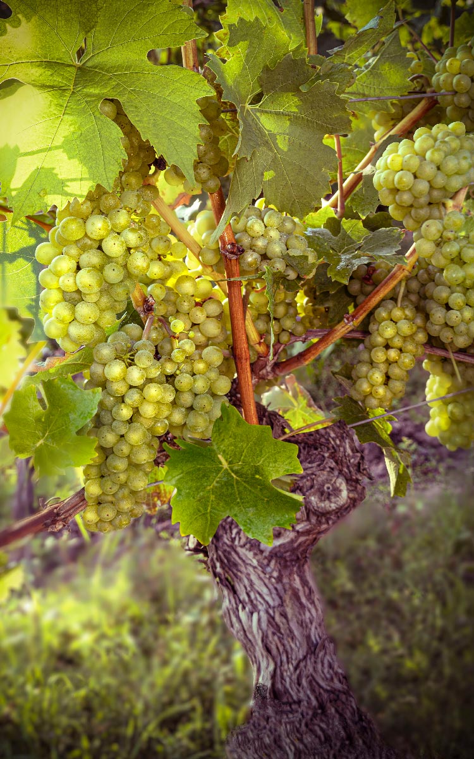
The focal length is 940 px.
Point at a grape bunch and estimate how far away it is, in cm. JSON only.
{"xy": [101, 248], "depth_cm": 60.0}
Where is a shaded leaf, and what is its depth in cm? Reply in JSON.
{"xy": [232, 481], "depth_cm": 64.0}
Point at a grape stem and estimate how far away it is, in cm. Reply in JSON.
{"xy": [236, 310], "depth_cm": 66.5}
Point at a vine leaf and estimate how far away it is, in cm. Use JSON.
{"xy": [277, 121], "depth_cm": 62.8}
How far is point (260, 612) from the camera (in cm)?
76.8
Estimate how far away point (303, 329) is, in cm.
74.1
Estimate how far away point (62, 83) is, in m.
0.576
